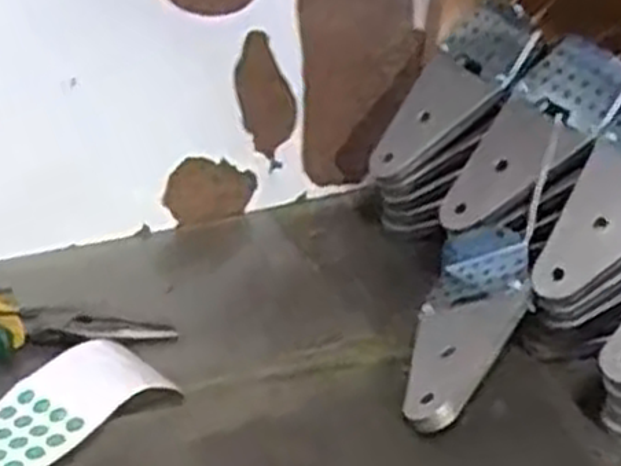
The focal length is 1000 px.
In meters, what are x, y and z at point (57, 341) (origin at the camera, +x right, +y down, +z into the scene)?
(-0.147, 0.063, 0.569)

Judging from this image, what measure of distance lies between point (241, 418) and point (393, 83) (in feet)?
0.957

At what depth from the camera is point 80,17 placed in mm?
563

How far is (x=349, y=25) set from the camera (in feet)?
2.239

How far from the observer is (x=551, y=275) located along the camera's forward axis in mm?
579

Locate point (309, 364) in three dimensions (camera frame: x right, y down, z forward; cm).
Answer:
(-0.1, 7.7, 58.3)

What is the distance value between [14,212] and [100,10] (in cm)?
17.6

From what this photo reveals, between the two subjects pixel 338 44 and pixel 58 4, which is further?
pixel 338 44

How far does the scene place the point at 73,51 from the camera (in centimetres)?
58.2

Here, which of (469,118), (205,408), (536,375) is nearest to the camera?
(205,408)

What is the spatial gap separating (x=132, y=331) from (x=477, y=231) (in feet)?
0.723

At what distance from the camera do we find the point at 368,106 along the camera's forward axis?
28.44 inches

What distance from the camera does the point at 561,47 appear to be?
2.091 feet

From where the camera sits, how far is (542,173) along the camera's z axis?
2.022 feet

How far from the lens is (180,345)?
0.584 meters

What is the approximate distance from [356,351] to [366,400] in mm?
44

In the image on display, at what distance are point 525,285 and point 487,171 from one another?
0.300ft

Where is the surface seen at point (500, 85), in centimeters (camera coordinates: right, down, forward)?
(12.2, -9.5, 65.7)

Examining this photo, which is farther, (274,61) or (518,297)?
(274,61)

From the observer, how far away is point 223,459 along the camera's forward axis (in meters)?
0.512

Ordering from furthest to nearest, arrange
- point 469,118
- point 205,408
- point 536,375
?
point 469,118, point 536,375, point 205,408

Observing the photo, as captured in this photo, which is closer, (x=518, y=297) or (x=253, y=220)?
(x=518, y=297)

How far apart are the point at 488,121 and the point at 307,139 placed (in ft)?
0.430
